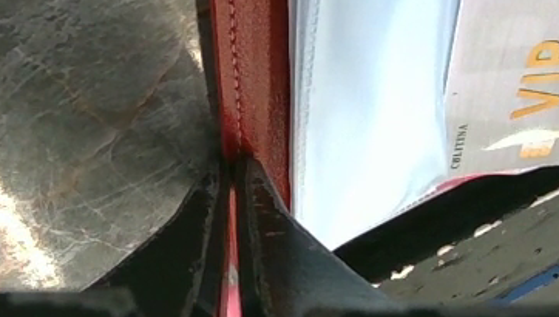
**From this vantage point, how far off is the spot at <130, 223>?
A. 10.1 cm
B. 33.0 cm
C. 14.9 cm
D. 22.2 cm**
C. 14.9 cm

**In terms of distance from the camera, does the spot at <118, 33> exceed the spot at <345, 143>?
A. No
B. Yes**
A. No

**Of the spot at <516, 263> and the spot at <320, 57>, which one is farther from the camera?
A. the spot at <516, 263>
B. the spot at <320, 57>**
A. the spot at <516, 263>

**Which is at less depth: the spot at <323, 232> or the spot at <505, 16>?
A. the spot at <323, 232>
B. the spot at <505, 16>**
B. the spot at <505, 16>

